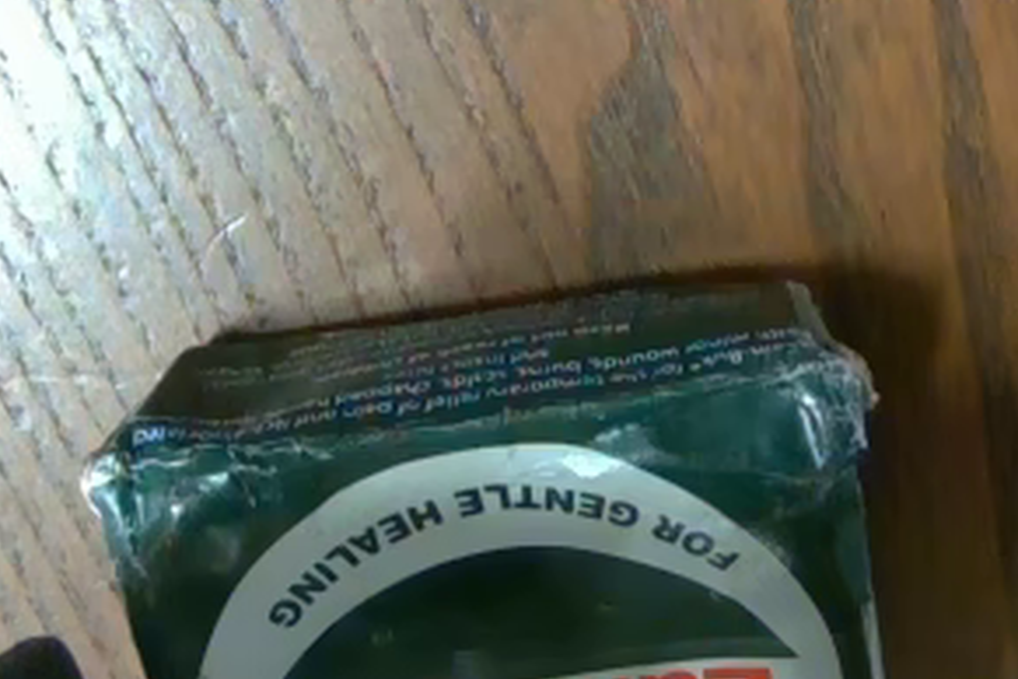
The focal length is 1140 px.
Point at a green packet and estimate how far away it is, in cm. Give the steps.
Position in the image: (488, 526)
Endpoints: (139, 641), (869, 601)
Size in pixels = sqrt((869 - 139)^2 + (641 - 601)^2) = 731 px
Actual size ≈ 6.2 cm
Depth = focal length * actual size / size in pixels = 1140 * 6.2 / 731 = 9.7 cm
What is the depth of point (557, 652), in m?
0.098
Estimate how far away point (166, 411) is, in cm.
9.8
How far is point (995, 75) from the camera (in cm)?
11.2
